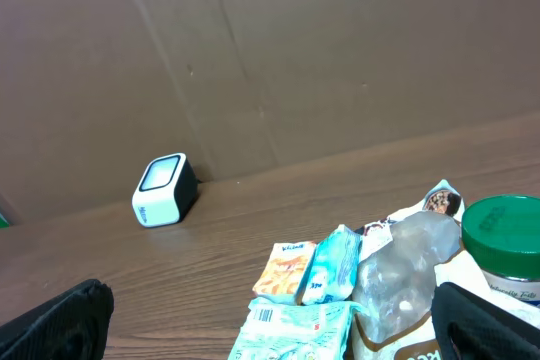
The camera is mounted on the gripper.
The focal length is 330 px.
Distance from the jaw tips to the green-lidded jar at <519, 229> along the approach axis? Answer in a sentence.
In the pointing direction, the distance still to close between the jaws and the green-lidded jar at <519, 229> is 11.3 centimetres.

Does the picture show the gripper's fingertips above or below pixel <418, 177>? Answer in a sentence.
In the picture, the gripper's fingertips are below pixel <418, 177>.

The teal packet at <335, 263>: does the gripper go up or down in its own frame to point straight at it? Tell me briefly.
Move the gripper down.

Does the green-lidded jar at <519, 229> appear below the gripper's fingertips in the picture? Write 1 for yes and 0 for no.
0.

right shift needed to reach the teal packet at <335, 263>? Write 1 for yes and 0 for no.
1

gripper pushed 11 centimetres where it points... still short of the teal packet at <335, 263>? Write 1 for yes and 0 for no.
1

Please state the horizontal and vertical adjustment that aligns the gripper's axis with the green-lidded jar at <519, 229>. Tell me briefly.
Move the gripper 16.3 centimetres right and 5.0 centimetres down.

